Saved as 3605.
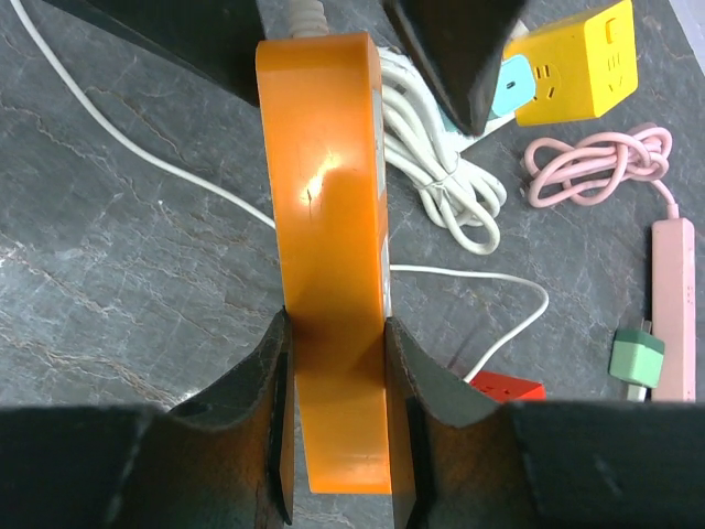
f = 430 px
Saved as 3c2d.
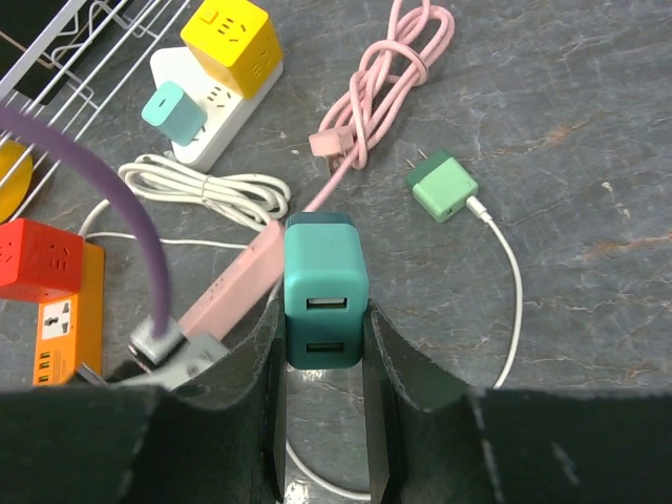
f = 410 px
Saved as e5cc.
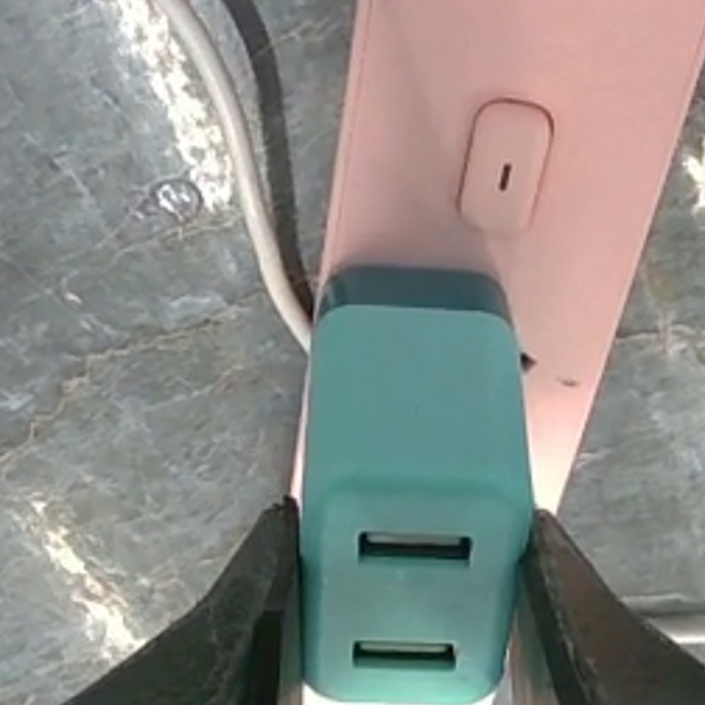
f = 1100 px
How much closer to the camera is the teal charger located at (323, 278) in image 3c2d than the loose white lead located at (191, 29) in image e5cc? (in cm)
3.3 cm
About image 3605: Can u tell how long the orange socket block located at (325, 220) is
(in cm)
15.2 cm
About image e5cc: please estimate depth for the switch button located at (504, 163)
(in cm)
13.9 cm
